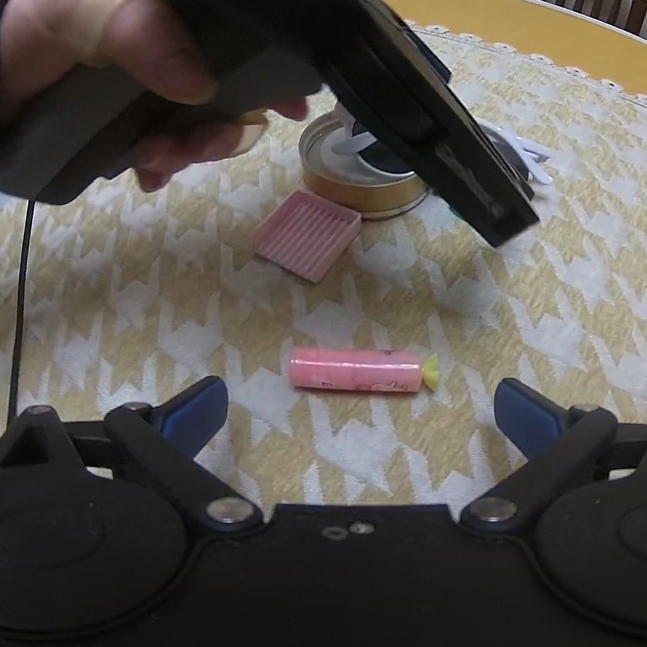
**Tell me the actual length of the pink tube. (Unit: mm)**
61

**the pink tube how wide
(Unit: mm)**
17

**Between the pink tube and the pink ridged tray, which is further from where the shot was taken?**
pink ridged tray

